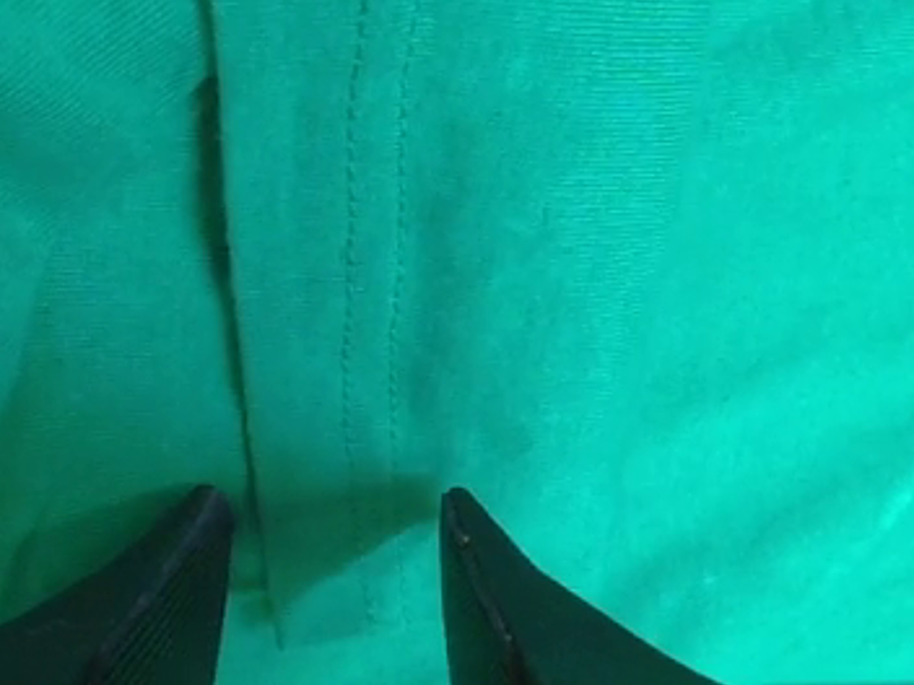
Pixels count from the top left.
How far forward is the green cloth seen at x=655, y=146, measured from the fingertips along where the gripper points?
3.8 cm more.
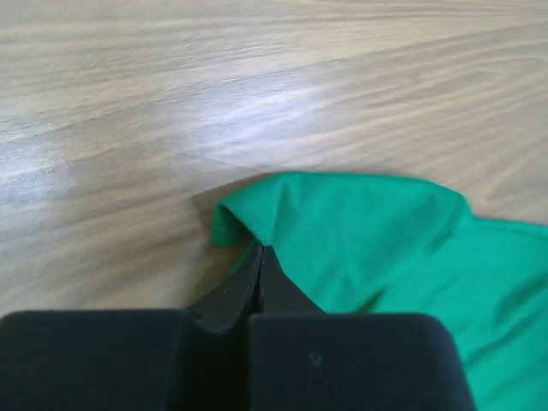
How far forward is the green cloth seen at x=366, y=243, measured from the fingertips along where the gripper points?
4.1 cm more.
